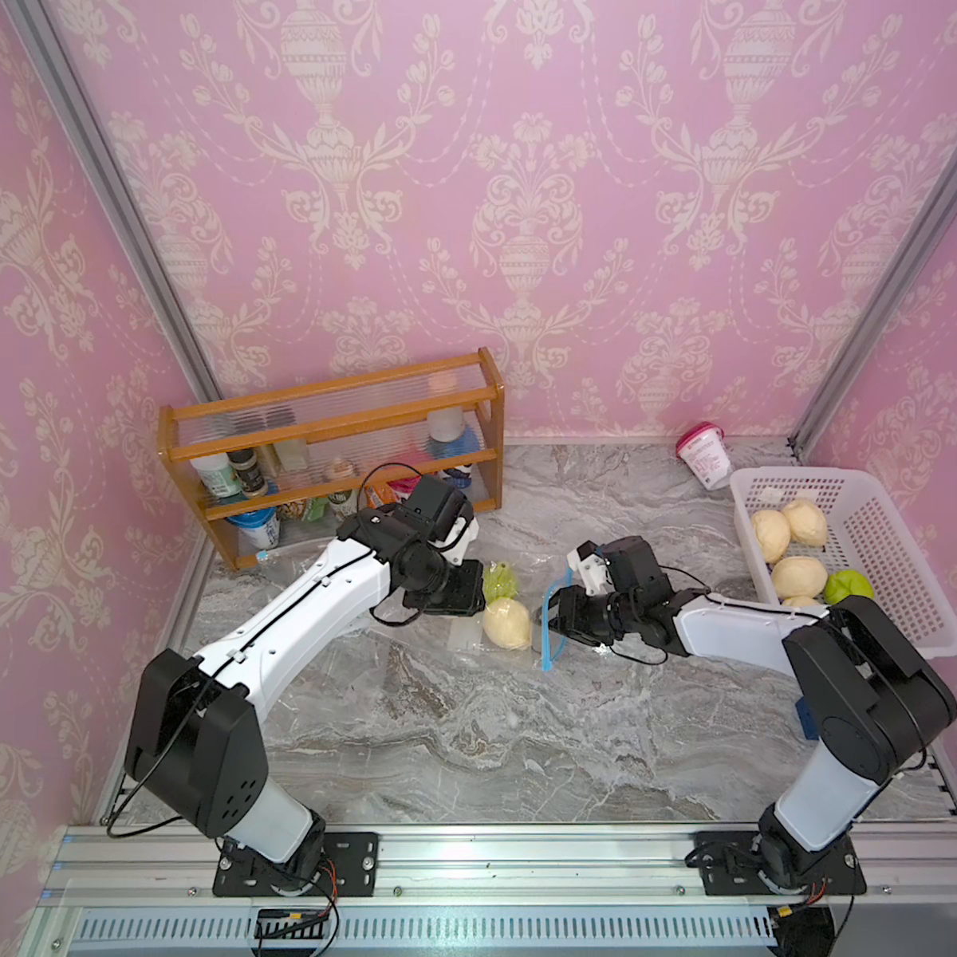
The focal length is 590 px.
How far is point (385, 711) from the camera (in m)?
0.880
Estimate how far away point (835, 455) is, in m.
1.155
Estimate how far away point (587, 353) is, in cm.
108.6
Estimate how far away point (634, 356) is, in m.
1.093
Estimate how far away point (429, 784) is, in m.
0.816
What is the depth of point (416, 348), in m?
1.081
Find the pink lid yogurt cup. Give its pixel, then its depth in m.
(701, 444), 1.134 m
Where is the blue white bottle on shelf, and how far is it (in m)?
(450, 436), 1.018 m
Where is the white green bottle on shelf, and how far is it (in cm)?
(216, 473), 90.4 cm
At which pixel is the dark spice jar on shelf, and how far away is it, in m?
(244, 459), 0.883 m
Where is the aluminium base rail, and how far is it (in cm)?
(627, 879), 75.0 cm
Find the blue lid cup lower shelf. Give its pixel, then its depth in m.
(261, 527), 0.978 m
